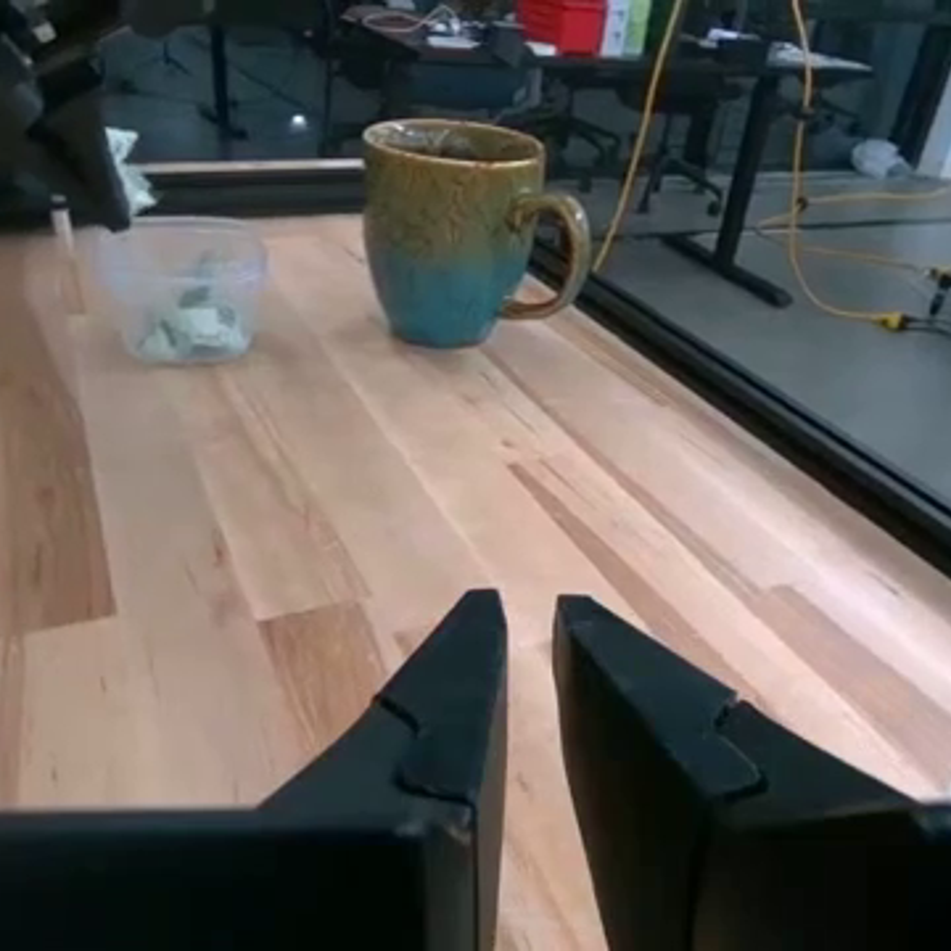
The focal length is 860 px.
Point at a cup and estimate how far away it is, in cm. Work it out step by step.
Position in the image: (458, 199)
Edges: (365, 233), (587, 233)
Span in pixels = 587 - 365 = 222 px
Physical span ≈ 12.2 cm
Depth = focal length × physical span / span in pixels = 860 × 12.2 / 222 = 47.3 cm
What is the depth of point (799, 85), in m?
3.282
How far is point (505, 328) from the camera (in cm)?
55.1
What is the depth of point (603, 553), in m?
0.364
